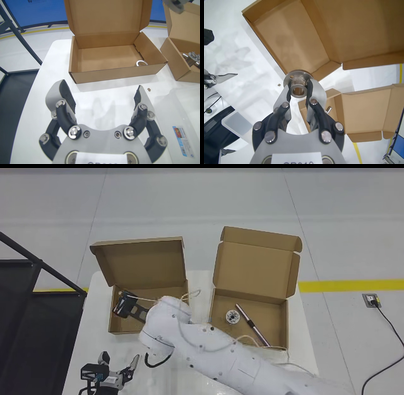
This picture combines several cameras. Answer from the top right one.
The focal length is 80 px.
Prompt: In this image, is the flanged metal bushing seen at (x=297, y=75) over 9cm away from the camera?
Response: Yes.

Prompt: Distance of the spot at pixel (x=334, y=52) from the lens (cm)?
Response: 32.1

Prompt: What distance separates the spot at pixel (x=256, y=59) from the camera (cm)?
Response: 30.2

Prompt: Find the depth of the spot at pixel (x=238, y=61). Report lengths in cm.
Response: 28.9

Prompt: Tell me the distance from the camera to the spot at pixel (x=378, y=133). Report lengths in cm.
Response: 39.6

